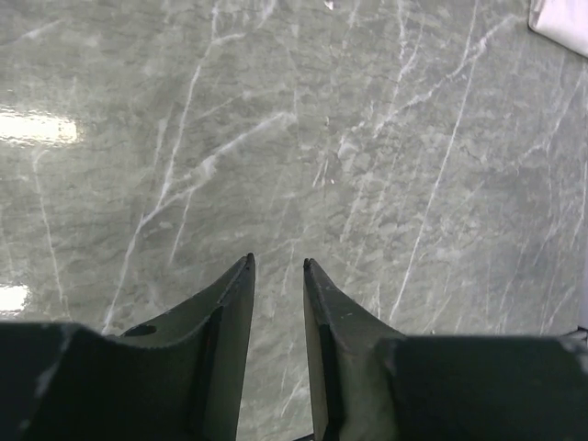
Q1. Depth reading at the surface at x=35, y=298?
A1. 23.1 cm

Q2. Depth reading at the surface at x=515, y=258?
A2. 52.9 cm

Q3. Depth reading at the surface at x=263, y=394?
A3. 32.8 cm

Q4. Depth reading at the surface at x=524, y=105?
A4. 50.0 cm

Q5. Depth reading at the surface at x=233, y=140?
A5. 28.9 cm

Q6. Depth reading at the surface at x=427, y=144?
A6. 40.6 cm

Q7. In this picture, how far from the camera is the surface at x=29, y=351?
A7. 3.2 cm

